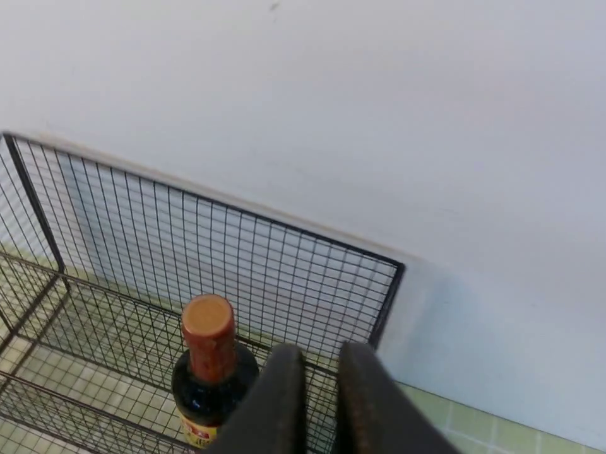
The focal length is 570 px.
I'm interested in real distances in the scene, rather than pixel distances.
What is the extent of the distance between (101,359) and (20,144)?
0.836 ft

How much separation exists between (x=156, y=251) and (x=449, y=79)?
1.248 feet

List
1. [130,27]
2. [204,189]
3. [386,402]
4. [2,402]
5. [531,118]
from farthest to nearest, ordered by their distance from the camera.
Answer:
[2,402] → [204,189] → [130,27] → [531,118] → [386,402]

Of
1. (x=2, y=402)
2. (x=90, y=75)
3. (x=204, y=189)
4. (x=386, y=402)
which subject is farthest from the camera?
(x=2, y=402)

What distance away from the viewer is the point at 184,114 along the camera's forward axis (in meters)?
0.436

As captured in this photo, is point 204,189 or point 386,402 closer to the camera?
point 386,402

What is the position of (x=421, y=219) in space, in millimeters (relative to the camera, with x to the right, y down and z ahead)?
(93, -6, 450)

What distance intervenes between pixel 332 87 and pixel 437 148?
0.081 m

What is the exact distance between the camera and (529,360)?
0.559m

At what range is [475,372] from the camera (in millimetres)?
605

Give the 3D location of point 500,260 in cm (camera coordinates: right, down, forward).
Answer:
(15.8, 2.7, 45.8)

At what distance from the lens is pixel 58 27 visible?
407 mm

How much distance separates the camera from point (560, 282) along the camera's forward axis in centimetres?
45.7

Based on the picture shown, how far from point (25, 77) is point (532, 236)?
414 millimetres

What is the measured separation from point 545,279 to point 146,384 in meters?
0.428

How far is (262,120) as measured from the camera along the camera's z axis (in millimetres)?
415

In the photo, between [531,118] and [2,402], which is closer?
[531,118]

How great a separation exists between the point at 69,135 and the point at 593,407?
57.4 centimetres

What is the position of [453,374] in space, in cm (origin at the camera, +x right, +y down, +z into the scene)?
(16.3, 16.0, 61.9)

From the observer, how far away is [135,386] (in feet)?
2.065

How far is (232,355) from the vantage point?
1.247 feet

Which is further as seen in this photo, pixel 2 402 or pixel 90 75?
pixel 2 402

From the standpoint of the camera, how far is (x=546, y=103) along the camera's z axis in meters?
0.335
